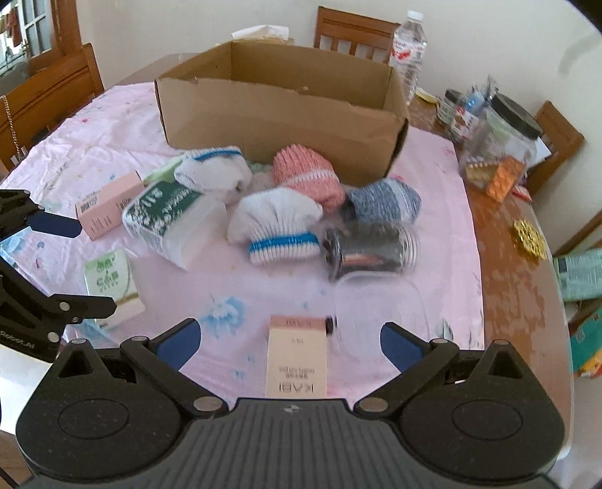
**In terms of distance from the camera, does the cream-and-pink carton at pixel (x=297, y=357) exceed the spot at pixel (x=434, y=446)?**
Yes.

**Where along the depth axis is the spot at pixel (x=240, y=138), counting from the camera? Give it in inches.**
11.9 in.

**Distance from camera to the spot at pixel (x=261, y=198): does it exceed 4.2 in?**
Yes.

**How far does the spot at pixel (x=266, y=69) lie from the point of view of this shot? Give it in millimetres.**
405 mm.

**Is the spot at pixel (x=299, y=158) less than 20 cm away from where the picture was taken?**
No.

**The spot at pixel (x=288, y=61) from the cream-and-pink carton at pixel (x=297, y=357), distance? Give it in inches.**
17.6 in.

